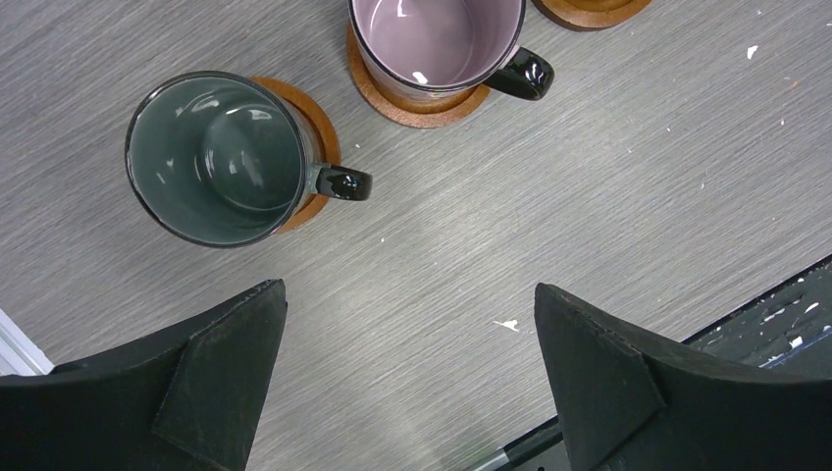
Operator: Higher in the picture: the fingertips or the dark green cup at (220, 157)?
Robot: the dark green cup at (220, 157)
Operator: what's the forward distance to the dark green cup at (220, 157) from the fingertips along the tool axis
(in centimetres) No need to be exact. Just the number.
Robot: 15
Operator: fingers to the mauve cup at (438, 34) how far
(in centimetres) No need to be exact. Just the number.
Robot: 21
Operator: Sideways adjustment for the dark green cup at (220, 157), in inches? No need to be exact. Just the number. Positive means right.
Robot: -5
